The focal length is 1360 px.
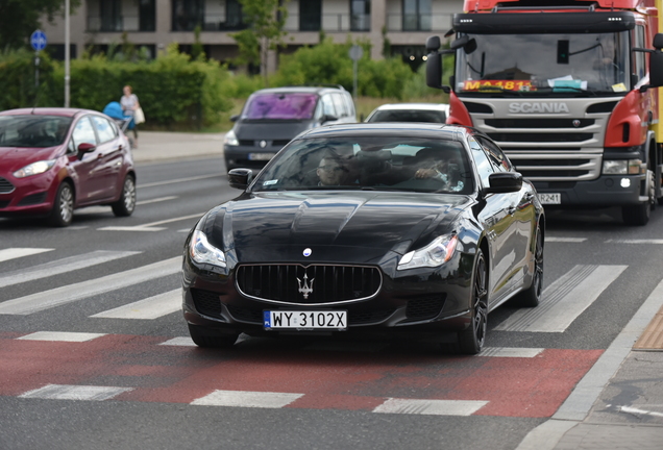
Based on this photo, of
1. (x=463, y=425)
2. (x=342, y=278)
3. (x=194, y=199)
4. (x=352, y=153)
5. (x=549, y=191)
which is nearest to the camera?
(x=463, y=425)

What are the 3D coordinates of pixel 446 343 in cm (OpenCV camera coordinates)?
(72, 74, 849)

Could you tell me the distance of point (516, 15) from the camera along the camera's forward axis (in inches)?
671

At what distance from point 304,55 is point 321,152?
58323 millimetres

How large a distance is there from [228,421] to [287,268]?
1.58 m

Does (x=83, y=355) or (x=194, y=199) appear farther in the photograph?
(x=194, y=199)

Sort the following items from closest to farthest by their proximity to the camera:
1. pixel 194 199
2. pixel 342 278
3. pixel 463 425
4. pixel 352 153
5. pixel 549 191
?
pixel 463 425, pixel 342 278, pixel 352 153, pixel 549 191, pixel 194 199

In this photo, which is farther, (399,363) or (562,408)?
(399,363)

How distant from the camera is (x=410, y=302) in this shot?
26.7 feet

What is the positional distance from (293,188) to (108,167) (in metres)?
9.97

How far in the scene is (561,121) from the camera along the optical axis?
1712 centimetres

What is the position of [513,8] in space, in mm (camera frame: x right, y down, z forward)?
(2334, -2776, 17453)

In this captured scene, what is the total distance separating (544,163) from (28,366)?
10.5 metres

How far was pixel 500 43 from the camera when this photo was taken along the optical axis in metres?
17.1

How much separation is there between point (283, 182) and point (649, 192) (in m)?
10.3

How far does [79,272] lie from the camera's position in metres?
13.0

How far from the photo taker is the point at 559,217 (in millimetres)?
19516

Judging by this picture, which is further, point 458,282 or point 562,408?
point 458,282

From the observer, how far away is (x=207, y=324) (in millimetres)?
8414

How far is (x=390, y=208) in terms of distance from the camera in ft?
28.4

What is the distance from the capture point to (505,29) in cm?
1709

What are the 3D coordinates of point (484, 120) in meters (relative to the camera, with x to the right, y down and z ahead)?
(1.94, -1.33, 17.27)

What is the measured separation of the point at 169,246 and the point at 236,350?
6706 mm
